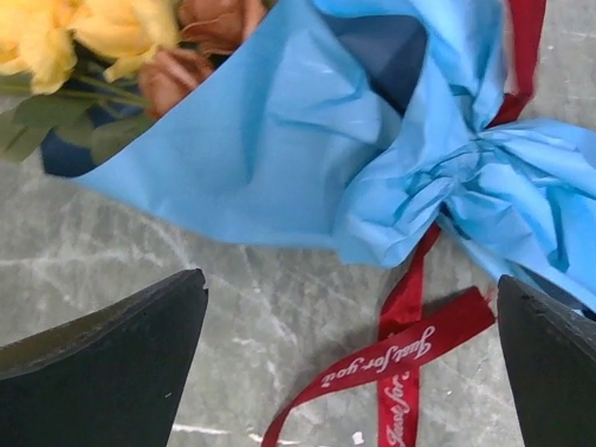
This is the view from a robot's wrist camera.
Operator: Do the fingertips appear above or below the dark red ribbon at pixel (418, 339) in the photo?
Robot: above
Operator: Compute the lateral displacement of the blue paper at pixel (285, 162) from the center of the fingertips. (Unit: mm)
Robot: 40 millimeters left
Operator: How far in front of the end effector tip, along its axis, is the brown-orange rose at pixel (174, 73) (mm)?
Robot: 119 millimeters
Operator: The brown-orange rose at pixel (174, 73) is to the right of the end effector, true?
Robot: no
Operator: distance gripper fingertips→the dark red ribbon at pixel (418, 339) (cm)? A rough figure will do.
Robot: 16 centimeters
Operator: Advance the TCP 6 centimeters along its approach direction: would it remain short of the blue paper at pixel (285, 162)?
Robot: yes
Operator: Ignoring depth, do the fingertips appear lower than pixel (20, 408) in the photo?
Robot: no
